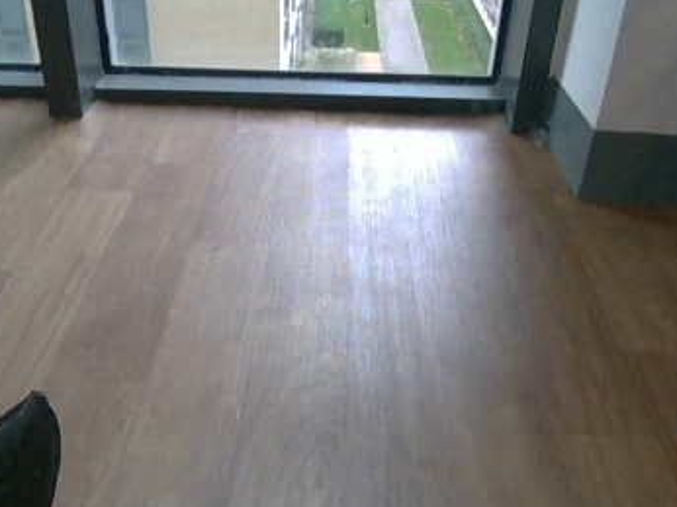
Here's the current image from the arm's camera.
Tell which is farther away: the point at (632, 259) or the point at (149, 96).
point at (149, 96)

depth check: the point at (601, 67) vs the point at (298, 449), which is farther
point at (601, 67)

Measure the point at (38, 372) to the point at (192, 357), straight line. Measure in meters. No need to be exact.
0.17

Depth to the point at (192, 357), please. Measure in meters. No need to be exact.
0.87

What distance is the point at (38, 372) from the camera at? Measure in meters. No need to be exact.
0.83

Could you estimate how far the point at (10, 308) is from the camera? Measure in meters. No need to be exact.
0.93

